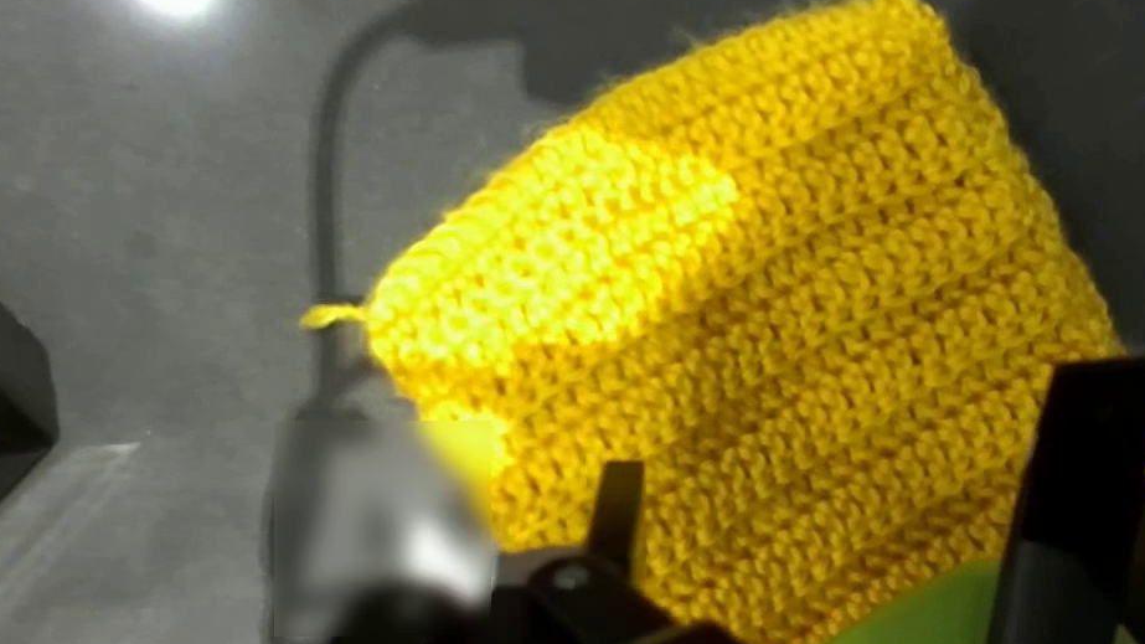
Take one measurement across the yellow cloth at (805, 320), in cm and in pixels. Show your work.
Actual span ≈ 16.3 cm
Endpoints: (495, 530), (1028, 171)
Span in pixels = sqrt((1028 - 495)^2 + (530 - 171)^2) = 643 px
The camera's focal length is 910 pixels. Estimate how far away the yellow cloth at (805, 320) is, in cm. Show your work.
Distance = focal length * actual span / span in pixels = 910 * 16.3 / 643 = 23.1 cm
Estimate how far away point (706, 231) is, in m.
0.227
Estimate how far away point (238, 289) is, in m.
0.247
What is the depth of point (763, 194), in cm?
23.1
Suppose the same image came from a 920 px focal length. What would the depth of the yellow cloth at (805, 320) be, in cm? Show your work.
Distance = focal length * actual span / span in pixels = 920 * 16.3 / 643 = 23.3 cm
